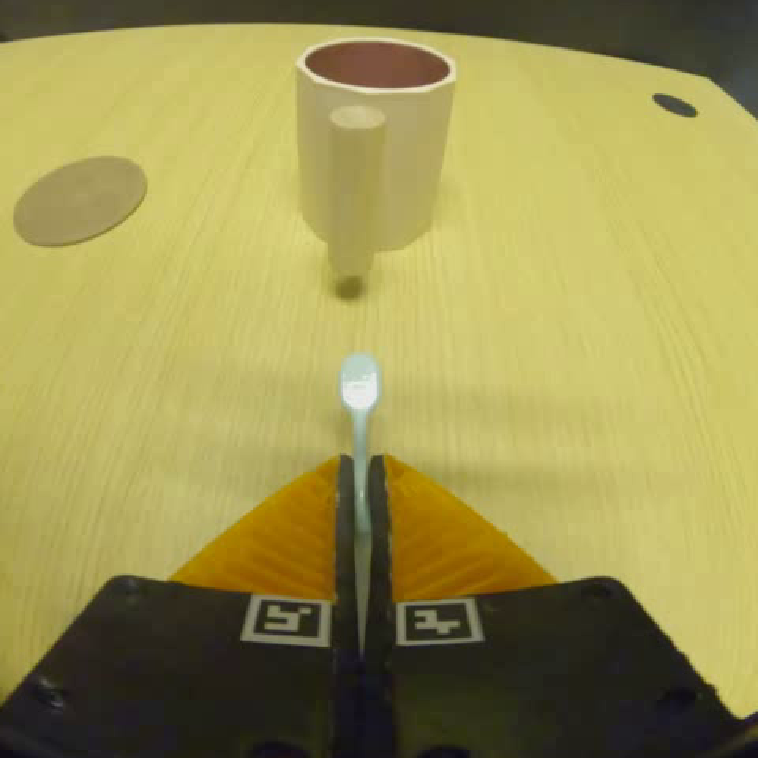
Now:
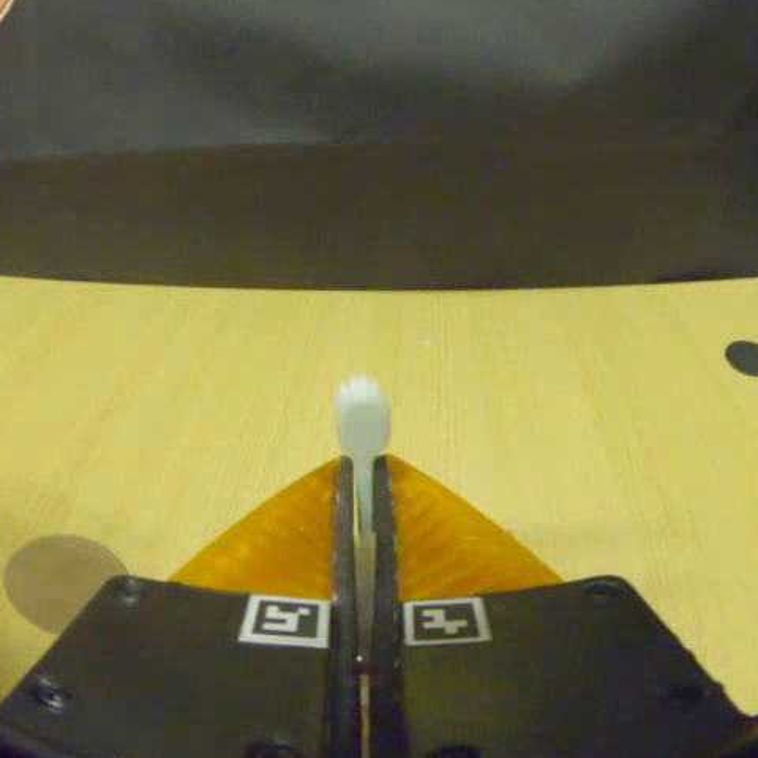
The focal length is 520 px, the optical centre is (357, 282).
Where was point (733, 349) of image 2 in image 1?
[659, 97]
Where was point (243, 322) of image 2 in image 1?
[256, 37]
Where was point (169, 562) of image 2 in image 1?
[196, 146]
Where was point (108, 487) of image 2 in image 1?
[144, 115]
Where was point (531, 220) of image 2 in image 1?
out of view
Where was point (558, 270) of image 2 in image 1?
[513, 27]
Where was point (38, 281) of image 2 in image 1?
[66, 34]
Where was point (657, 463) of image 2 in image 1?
[585, 127]
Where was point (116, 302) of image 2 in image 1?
[143, 34]
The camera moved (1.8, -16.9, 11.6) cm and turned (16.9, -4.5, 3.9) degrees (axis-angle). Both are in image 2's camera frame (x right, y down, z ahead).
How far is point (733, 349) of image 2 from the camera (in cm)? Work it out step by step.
Same point in image 1: (659, 97)
Lens distortion: too large to triangulate
Estimated depth: about 34.5 cm
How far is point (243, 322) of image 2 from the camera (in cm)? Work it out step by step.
Same point in image 1: (256, 37)
Lens distortion: too large to triangulate
Estimated depth: about 43.6 cm
